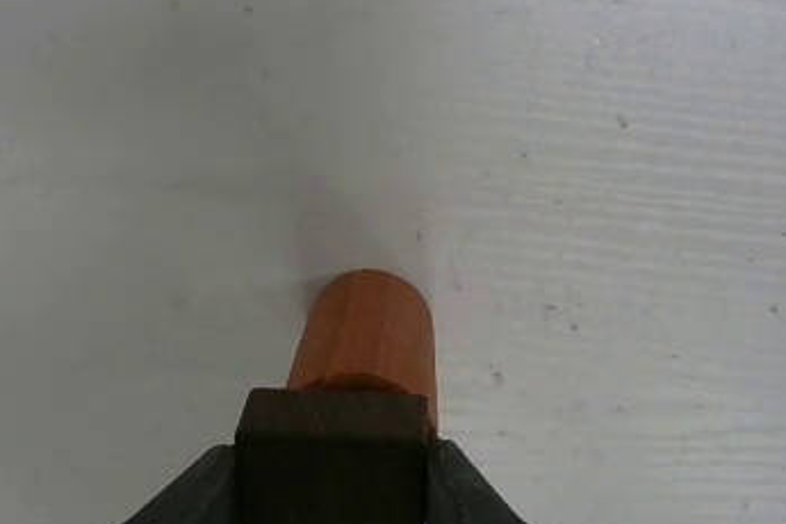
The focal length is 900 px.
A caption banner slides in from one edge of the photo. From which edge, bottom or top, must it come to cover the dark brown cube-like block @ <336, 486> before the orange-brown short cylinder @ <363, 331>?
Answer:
bottom
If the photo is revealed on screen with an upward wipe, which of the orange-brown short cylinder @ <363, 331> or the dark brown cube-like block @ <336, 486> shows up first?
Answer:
the dark brown cube-like block
